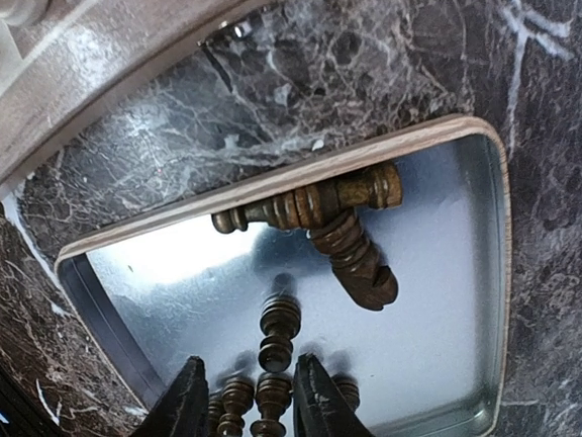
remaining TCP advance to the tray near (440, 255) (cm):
2.9
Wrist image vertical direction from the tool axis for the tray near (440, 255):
up
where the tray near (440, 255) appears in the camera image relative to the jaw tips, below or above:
above
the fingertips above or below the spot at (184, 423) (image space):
above
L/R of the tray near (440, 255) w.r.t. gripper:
right
